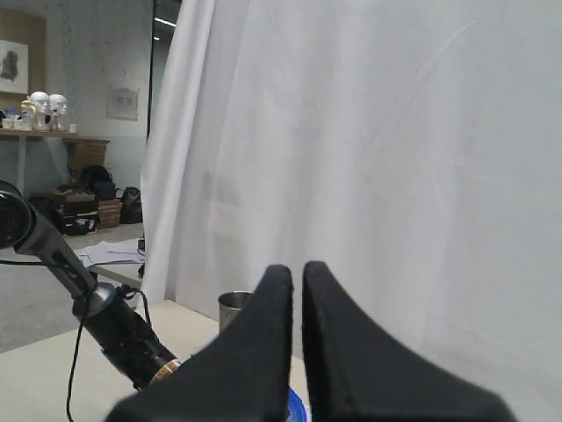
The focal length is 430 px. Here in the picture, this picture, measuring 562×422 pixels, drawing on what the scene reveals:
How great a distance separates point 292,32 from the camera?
2.943 feet

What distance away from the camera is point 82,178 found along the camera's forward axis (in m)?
5.115

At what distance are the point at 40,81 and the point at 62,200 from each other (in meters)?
1.300

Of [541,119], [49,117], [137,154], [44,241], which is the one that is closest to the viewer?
[44,241]

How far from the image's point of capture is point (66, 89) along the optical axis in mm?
4897

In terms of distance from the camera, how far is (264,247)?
971mm

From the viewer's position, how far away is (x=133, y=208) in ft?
18.303

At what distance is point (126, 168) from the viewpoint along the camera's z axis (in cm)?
548.1

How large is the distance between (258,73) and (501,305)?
64.5 centimetres

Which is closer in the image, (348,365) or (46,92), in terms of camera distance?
(348,365)

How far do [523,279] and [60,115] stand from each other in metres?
4.998

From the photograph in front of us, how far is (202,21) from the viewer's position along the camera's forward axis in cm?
101.0

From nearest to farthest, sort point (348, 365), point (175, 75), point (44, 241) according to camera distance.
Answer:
point (348, 365) < point (44, 241) < point (175, 75)

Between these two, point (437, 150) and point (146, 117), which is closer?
point (437, 150)

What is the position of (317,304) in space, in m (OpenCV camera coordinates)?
(0.008, 0.023, 0.091)

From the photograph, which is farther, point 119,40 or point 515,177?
point 119,40

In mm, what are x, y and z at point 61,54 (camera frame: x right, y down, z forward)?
(-2405, -1516, 4813)

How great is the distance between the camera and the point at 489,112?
2.258 feet

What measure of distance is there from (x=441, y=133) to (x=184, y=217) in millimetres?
657

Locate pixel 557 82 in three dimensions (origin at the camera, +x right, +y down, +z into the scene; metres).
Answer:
(0.402, -0.160, 0.634)

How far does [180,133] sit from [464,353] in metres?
0.762

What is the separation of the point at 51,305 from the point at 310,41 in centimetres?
281.3

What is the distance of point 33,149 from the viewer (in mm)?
4705
